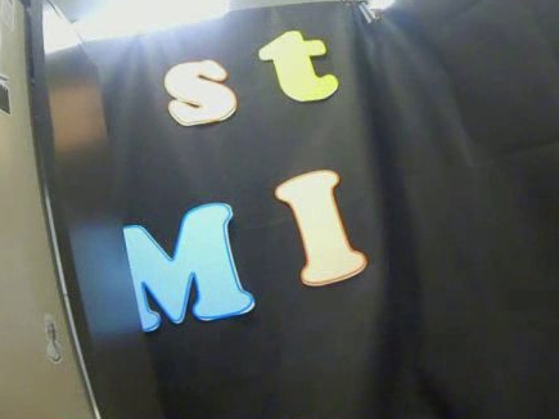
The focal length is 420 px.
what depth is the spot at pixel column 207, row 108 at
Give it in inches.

Its depth is about 41.9 inches.

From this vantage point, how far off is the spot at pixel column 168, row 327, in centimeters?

Roughly 86.3 centimeters from the viewpoint.

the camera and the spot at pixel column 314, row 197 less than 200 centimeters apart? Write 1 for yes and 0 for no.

1

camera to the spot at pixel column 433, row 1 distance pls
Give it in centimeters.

About 85.6 centimeters.

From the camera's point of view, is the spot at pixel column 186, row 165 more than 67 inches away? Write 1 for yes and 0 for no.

0

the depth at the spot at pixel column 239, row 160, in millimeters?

The spot at pixel column 239, row 160 sits about 1017 millimeters away.

